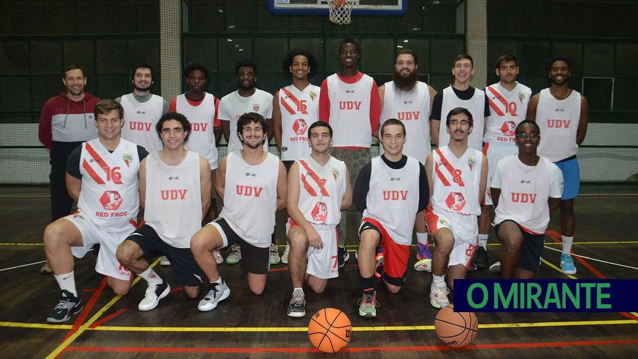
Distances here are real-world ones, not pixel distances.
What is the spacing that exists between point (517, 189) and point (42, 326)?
408 cm

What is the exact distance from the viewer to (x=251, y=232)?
13.1 ft

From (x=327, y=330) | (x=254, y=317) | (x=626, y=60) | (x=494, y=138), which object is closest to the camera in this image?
(x=327, y=330)

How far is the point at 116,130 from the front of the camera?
159 inches

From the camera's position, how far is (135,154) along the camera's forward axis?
412cm

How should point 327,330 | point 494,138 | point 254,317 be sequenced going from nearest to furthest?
point 327,330
point 254,317
point 494,138

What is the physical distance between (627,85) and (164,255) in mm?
12999

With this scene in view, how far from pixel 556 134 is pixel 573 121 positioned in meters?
0.22

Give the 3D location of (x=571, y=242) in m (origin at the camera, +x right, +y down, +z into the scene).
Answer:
(2.59, 0.65, 4.84)

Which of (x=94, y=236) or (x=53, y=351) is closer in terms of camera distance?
(x=53, y=351)

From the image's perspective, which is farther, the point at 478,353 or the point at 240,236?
the point at 240,236

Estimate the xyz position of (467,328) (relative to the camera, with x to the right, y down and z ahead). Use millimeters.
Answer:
(969, 969, 3064)

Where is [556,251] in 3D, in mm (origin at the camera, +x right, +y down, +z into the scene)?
(2791, 846, 5516)

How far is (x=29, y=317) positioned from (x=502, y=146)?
4675 millimetres

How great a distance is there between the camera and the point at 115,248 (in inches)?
158

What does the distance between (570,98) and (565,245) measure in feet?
5.02

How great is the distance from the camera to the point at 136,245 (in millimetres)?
3844

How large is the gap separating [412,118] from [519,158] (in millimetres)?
1120

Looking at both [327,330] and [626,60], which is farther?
[626,60]

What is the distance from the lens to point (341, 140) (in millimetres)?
4828

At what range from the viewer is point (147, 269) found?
393 cm

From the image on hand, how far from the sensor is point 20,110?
1200 cm

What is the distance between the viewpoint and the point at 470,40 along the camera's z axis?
421 inches
